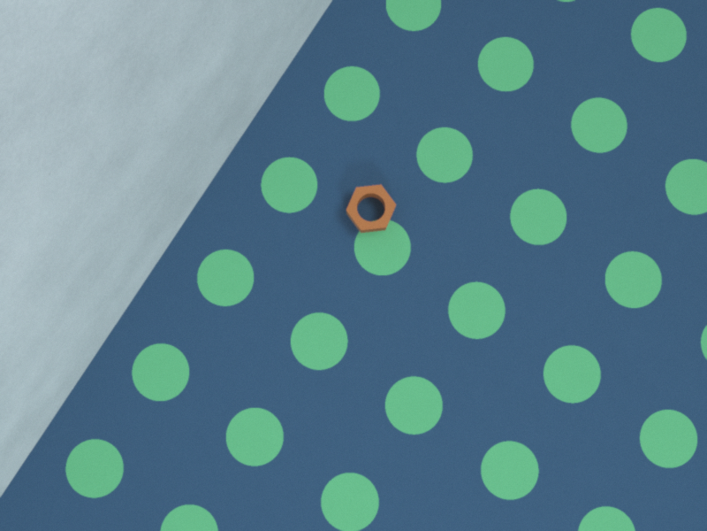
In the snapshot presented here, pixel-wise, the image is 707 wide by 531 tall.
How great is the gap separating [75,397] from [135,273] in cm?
4.4

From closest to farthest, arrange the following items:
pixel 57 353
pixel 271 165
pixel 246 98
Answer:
pixel 57 353 → pixel 246 98 → pixel 271 165

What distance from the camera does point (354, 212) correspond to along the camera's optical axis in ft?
0.971

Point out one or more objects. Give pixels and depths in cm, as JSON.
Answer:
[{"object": "nut", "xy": [370, 193], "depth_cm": 29.7}]

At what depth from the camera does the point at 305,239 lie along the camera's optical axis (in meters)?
0.302

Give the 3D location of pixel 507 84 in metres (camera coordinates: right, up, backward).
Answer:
(0.047, 0.055, -0.306)

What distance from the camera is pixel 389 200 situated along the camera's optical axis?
0.296m

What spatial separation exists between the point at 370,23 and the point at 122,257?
108mm

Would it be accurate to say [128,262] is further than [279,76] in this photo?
No

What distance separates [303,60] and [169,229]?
0.218ft

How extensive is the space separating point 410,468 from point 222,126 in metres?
0.113

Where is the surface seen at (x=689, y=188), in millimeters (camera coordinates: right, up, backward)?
(102, 23, -303)

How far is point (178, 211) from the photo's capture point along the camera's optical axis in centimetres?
28.8

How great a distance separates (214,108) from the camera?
0.259 meters

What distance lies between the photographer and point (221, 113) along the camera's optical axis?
10.57 inches

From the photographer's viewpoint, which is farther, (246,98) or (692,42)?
(692,42)

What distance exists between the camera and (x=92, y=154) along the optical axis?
0.198 metres

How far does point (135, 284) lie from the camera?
29.3 cm
